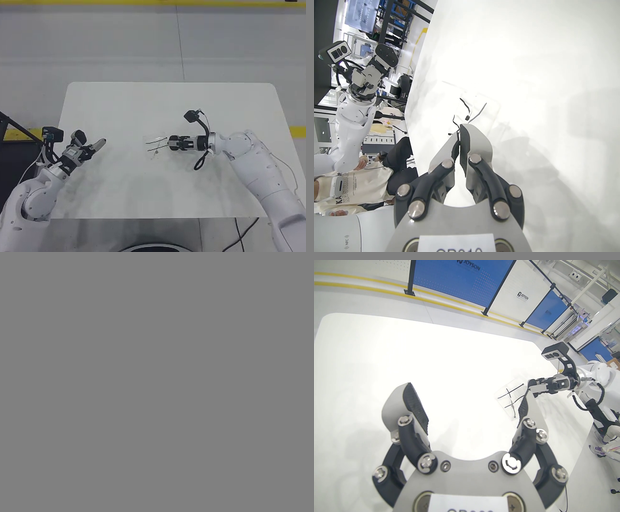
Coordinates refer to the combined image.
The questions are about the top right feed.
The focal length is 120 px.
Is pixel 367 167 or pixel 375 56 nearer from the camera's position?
pixel 375 56

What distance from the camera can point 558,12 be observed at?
3.91 inches

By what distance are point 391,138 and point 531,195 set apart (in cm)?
289.5

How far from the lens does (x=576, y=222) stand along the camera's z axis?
0.259 ft

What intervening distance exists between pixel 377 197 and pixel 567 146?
46.08 inches

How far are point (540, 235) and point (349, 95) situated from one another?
49.4cm

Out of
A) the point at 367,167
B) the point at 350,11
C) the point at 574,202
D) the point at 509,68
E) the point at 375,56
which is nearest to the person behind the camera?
the point at 574,202

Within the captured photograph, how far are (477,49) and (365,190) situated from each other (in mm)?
1125

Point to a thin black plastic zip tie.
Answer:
[456, 122]

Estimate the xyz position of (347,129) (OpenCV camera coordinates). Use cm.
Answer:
(-38.8, 1.7, 36.9)

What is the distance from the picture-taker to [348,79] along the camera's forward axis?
0.310 metres

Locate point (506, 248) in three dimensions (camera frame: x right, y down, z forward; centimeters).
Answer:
(1.9, 5.2, 4.5)

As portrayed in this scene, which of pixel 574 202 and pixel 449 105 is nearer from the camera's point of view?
pixel 574 202

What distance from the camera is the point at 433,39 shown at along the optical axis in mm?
344

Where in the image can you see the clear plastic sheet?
[491, 112]

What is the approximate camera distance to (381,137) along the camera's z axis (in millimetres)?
2275

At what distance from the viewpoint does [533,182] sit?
109 mm

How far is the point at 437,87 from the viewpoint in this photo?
29.1 centimetres

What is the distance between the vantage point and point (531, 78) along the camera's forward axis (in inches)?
4.68
